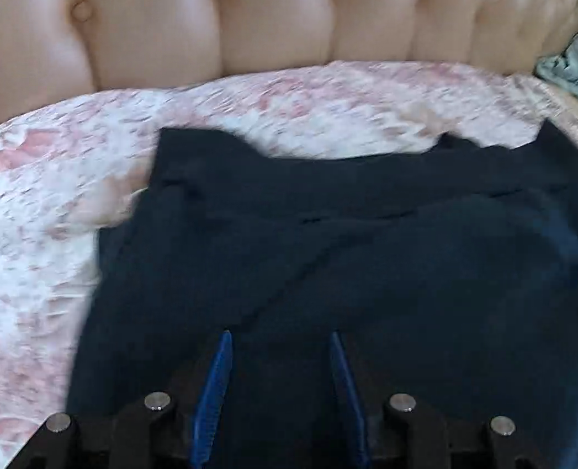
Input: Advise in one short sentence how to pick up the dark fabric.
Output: Pinch a raised fold or edge of the cloth and lift gently, without catching the cover underneath.
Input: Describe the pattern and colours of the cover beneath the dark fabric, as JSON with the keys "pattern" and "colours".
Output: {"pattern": "mottled, floral-like", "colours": ["white", "pink"]}
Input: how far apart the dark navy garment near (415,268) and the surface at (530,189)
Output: Close to 12.3cm.
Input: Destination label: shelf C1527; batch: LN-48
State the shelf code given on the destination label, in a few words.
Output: Shelf C1527
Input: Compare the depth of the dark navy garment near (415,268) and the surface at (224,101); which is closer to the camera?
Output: The closer one is the dark navy garment near (415,268).
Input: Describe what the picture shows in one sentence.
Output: A dark navy piece of fabric, possibly a garment, lies on a bed-like surface with a pale, pink-patterned cover, in front of a beige padded panel, with black and blue gripper parts at the bottom edge.
